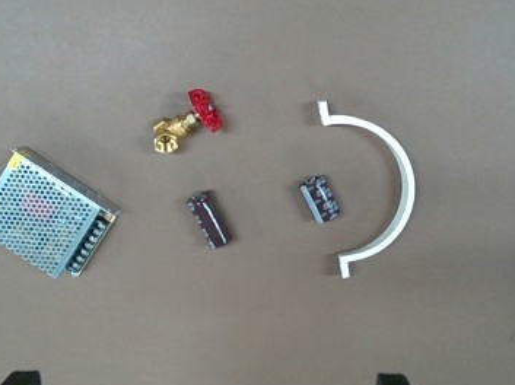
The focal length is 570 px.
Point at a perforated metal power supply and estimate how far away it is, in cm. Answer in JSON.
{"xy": [40, 213], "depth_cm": 61.7}
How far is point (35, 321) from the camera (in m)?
0.672
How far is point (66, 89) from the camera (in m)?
0.627
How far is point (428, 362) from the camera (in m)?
0.674
